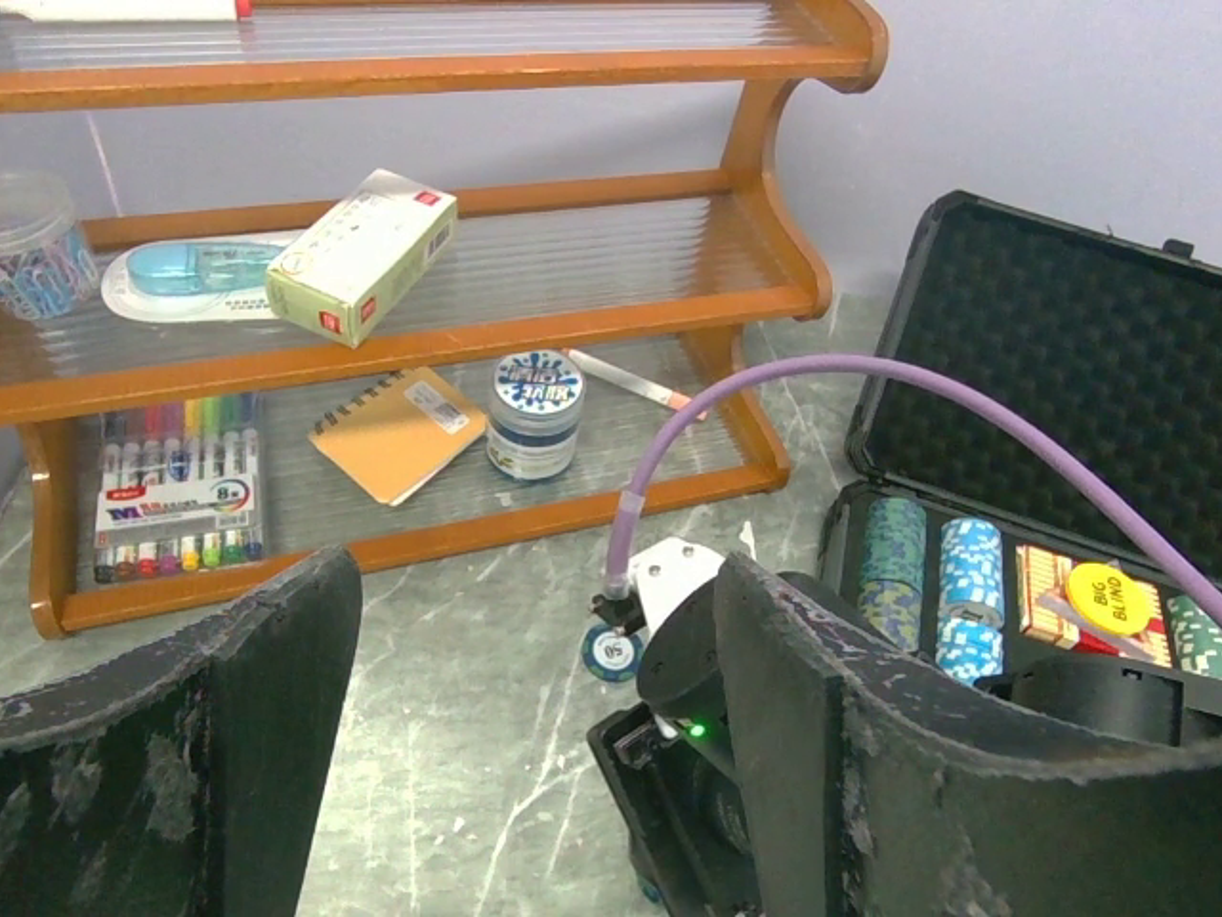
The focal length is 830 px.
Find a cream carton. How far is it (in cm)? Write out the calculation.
Location: (344, 272)
Opposite edges: (321, 218), (406, 292)
Span in the image = √((406 − 321)² + (292 − 218)²) = 113 px
True span ≈ 6.2 cm
Distance = focal length × true span / span in the image = 830 × 6.2 / 113 = 45.5 cm
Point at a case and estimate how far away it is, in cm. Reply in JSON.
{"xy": [1200, 373], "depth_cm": 56.7}
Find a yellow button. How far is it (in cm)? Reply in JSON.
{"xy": [1110, 600], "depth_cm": 50.8}
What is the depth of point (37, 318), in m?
0.43
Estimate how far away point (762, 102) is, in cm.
53.1
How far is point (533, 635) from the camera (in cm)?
52.9
